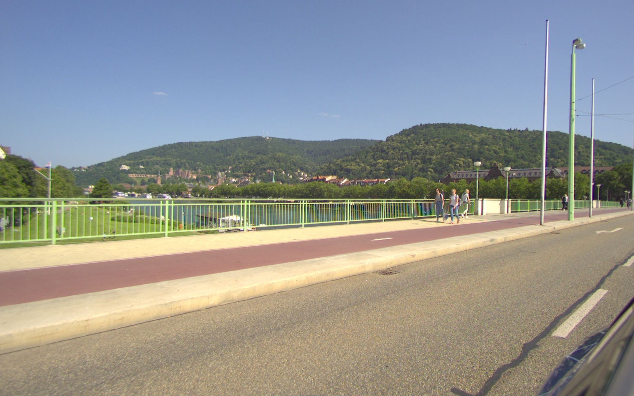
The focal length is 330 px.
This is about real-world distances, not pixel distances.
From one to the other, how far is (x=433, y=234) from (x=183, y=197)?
8009 millimetres

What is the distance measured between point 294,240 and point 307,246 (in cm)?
103

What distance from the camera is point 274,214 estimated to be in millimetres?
11562

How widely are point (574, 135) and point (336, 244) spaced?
65.4 feet

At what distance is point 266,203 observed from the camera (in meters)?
11.2

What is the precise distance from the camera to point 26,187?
220ft

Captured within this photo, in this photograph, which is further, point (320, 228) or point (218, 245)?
point (320, 228)

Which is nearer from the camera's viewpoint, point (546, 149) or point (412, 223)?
point (412, 223)

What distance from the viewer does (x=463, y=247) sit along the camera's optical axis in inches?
366

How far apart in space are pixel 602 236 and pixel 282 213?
12.9m

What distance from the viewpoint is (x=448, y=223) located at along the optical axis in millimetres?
15280

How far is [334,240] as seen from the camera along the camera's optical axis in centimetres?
917

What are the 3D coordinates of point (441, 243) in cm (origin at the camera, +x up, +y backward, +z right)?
(-133, -923, 362)

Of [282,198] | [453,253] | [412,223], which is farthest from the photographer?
[412,223]

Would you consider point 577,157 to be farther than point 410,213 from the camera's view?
Yes

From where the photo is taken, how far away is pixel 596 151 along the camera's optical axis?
24028 millimetres

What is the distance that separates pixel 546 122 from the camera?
16.2m

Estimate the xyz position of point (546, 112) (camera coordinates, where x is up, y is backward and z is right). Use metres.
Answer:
(3.91, -16.25, 11.59)

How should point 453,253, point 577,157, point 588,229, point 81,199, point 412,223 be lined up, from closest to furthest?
point 81,199, point 453,253, point 412,223, point 588,229, point 577,157

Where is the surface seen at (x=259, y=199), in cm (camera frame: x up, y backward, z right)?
(-16, -1102, -180)

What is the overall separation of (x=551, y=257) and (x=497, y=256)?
1322mm

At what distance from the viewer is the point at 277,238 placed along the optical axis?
30.7 ft

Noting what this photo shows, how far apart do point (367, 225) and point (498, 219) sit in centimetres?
951
